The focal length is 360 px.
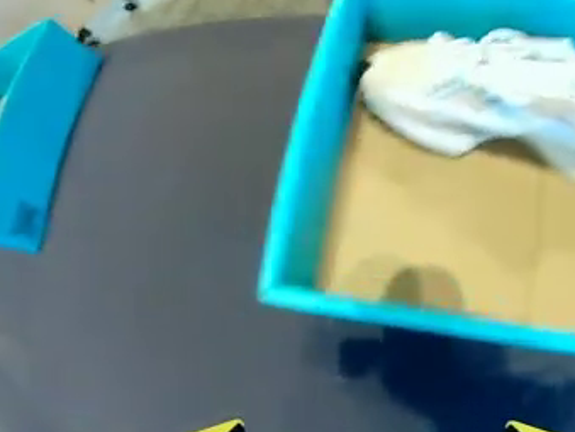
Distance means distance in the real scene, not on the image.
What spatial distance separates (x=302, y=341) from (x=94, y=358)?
27.2cm

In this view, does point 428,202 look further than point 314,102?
Yes

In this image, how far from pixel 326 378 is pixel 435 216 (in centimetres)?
18.6

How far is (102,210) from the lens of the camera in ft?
1.354

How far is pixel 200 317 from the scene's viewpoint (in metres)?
0.350

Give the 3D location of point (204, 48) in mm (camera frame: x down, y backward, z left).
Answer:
(-227, -435, 121)

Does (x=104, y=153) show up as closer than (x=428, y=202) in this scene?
No

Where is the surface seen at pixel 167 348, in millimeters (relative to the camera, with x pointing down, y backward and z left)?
(132, -352, 136)

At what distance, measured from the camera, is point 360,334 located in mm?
310

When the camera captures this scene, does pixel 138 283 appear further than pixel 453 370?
Yes

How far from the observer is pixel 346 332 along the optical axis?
31.3cm

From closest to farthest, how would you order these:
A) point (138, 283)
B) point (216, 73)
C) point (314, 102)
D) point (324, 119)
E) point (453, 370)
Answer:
point (314, 102) < point (324, 119) < point (453, 370) < point (138, 283) < point (216, 73)

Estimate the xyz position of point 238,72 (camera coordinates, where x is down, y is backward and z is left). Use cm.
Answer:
(-17.6, -41.0, 6.7)

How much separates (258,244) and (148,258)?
0.436 feet

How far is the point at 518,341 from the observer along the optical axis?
0.158 metres

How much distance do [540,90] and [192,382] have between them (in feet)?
1.385

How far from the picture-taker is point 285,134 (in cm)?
37.3

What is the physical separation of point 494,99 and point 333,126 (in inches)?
5.18

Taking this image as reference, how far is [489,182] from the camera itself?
0.310m

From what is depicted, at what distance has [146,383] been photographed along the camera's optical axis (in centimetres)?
35.0

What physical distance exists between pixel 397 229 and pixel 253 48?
0.287 metres

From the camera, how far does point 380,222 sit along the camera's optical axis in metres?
0.326

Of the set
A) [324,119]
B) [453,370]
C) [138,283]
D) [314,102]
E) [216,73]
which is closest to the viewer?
[314,102]
